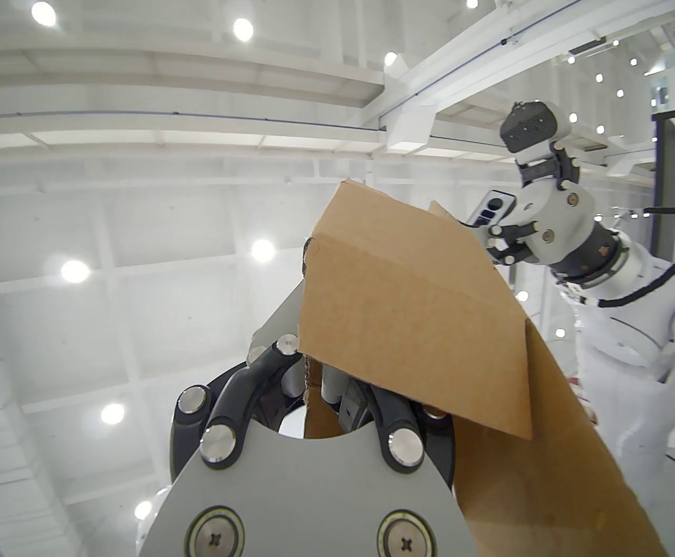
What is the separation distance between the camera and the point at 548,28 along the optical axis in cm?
200.7

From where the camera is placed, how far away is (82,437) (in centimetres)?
494.7

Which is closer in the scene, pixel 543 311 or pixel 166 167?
pixel 166 167

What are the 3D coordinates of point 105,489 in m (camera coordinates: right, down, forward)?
(-4.322, 4.401, 4.771)

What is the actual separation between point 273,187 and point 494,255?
5.907 meters

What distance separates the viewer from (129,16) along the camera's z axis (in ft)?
12.055

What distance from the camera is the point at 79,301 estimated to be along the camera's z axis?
5095 mm

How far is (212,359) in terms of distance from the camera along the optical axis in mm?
5816

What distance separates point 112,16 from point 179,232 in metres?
3.789

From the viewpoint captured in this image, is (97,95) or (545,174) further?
(97,95)

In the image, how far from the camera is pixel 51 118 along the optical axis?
3.653 metres

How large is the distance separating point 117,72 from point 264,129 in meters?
2.703

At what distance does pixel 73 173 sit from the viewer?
15.972 feet

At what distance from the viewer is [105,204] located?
5.112 meters

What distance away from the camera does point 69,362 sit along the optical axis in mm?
5016

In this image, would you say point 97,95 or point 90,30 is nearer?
point 90,30

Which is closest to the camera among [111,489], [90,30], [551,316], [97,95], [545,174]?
[545,174]

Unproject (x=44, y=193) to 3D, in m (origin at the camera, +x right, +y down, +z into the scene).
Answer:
(-5.545, -1.599, 4.824)

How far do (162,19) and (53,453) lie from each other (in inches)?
333.66

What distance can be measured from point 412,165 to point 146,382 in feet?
25.236

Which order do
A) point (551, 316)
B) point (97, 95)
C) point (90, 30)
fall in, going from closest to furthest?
point (90, 30) < point (97, 95) < point (551, 316)

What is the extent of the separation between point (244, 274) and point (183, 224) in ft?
5.450

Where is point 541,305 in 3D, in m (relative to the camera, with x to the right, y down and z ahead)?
(5.565, 0.835, 5.928)
